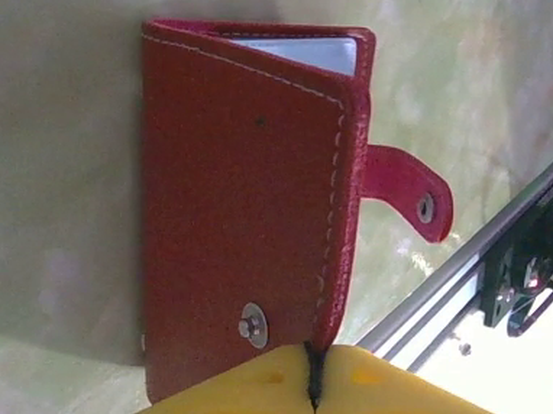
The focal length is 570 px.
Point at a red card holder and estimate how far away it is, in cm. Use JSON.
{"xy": [259, 161], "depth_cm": 10.3}
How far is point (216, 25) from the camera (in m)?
0.15
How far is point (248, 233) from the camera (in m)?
0.11
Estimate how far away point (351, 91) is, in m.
0.08
